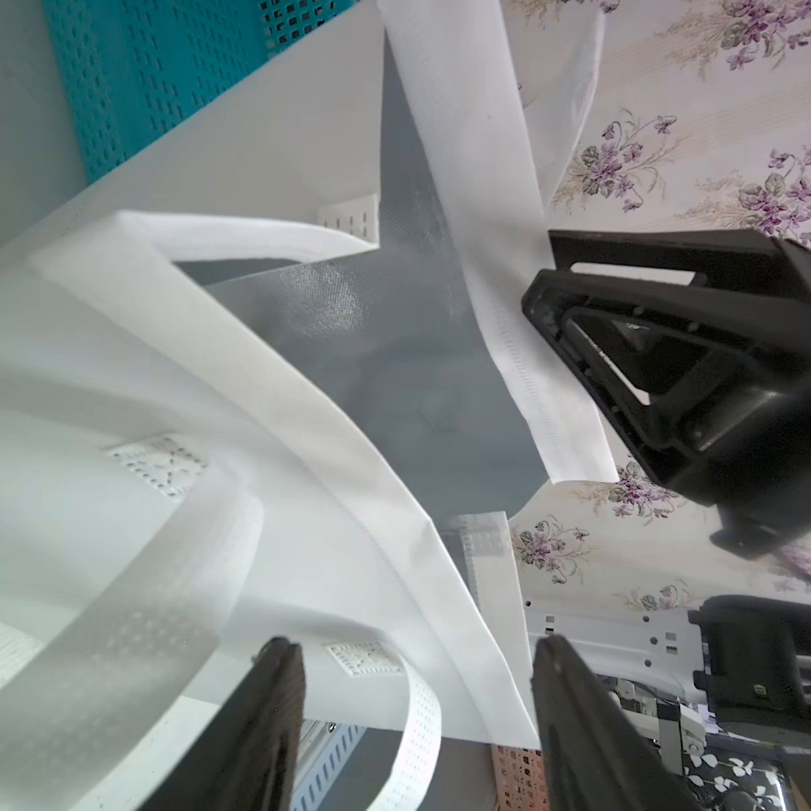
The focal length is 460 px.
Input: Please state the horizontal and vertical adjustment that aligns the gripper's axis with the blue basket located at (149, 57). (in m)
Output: left: 0.209 m and up: 0.150 m
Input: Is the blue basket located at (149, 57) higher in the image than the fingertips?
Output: yes
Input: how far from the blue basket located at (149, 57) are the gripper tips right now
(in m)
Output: 0.441 m
